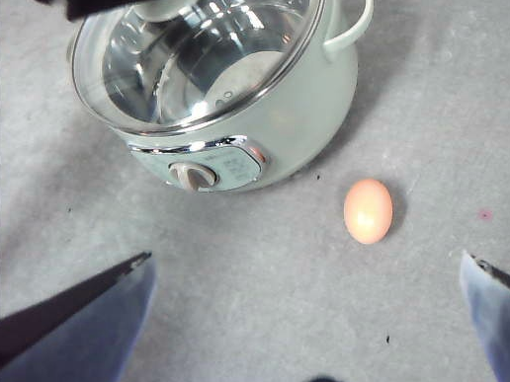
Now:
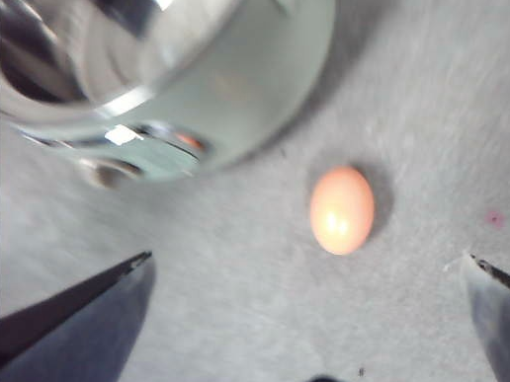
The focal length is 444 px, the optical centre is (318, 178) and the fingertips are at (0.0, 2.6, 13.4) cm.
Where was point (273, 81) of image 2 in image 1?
[318, 113]
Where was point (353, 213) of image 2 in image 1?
[377, 211]
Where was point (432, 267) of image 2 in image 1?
[439, 254]
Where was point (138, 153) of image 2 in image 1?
[218, 159]
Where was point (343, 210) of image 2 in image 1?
[370, 209]
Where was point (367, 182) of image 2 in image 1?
[387, 190]
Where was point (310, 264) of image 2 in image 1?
[343, 258]
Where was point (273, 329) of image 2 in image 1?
[314, 311]
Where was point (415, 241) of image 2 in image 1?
[425, 235]
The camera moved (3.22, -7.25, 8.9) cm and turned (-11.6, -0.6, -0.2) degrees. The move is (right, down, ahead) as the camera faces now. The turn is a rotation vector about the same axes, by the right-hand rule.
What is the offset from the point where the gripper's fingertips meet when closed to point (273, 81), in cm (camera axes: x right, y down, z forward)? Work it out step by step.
Match in image 1: (318, 113)
Lens distortion: small
Without the rotation = (318, 113) rotated by (11.6, 0.6, 0.2) degrees = (323, 17)
Shift in y = 17 - 81 = -64 px
Pixels from centre = 17 - 178 = -161 px
Depth = (focal length * move down - pixels from centre * move ahead) / shift = (444 * (-7.25) - (-161) * 8.9) / (-64) = (-3219 - (-1432.9)) / (-64) = -1786.1 / (-64) = 27.9 cm
Right of the camera = (x - centre x) * depth / focal length = (273 - 318) * 27.9 / 444 = -2.8 cm
Down from the camera = (y - centre y) * depth / focal length = (81 - 178) * 27.9 / 444 = -6.1 cm
Offset = (right, down, depth) - fingertips = (-2.8, -6.1, 27.9) - (0.0, 2.6, 13.4) = (-2.8, -8.7, 14.5) cm
Would closing now pinch that exact spot? no
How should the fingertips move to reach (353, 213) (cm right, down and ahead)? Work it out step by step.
Match in image 1: (377, 211)
Lens distortion: small
Without the rotation = (377, 211) rotated by (11.6, 0.6, 0.2) degrees = (382, 121)
Shift in y = 121 - 213 = -92 px
Pixels from centre = 121 - 178 = -57 px
Depth = (focal length * move down - pixels from centre * move ahead) / shift = (444 * (-7.25) - (-57) * 8.9) / (-92) = (-3219 - (-507.3)) / (-92) = -2711.7 / (-92) = 29.5 cm
Right of the camera = (x - centre x) * depth / focal length = (353 - 318) * 29.5 / 444 = 2.3 cm
Down from the camera = (y - centre y) * depth / focal length = (213 - 178) * 29.5 / 444 = 2.3 cm
Offset = (right, down, depth) - fingertips = (2.3, 2.3, 29.5) - (0.0, 2.6, 13.4) = (2.3, -0.3, 16.1) cm
Would closing now pinch that exact spot? no
